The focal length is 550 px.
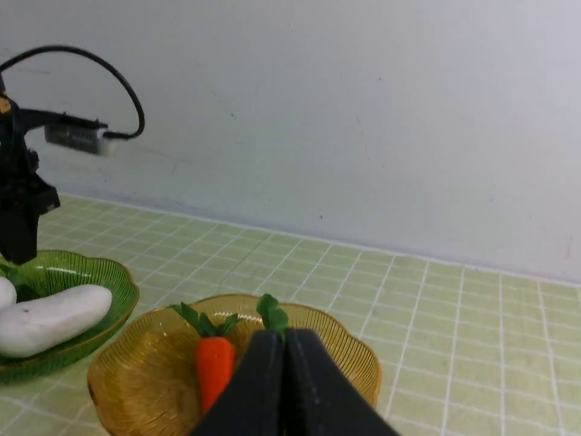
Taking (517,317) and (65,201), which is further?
(65,201)

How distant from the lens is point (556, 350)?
0.611m

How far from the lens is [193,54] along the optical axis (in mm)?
834

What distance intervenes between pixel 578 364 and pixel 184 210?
2.050 feet

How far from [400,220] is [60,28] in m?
0.628

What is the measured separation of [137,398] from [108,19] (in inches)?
24.55

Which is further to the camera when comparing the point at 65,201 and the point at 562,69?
the point at 65,201

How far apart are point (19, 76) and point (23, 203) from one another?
23.44 inches

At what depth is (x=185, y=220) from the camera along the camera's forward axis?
918 millimetres

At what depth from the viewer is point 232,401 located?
3.32 inches

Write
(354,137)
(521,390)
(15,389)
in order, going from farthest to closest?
1. (354,137)
2. (521,390)
3. (15,389)

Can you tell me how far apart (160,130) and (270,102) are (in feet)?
0.669

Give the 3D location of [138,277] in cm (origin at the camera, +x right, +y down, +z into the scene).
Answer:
(-20.1, 7.9, 71.6)

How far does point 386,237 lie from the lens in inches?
33.20

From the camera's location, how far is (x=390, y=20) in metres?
0.725

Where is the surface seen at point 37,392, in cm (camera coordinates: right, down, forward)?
(-22.5, 15.6, 48.1)

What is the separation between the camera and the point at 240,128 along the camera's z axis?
0.854 m

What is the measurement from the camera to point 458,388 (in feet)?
1.763

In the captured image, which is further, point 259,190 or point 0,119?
point 259,190

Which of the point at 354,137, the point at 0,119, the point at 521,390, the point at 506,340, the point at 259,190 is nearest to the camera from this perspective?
the point at 0,119

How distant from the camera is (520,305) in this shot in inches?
27.84

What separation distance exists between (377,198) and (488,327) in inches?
10.07

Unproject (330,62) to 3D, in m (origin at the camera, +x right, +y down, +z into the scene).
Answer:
(0.055, -0.216, 0.770)
